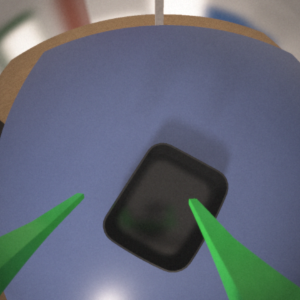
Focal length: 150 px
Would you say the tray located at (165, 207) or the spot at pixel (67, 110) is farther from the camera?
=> the spot at pixel (67, 110)
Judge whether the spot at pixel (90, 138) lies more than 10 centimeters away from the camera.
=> yes
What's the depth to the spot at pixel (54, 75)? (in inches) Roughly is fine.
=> 14 inches
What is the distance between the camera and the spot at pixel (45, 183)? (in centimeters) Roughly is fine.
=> 22 centimeters
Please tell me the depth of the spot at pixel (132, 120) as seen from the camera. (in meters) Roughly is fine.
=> 0.26 meters
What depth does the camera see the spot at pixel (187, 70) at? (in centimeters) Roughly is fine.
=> 32 centimeters
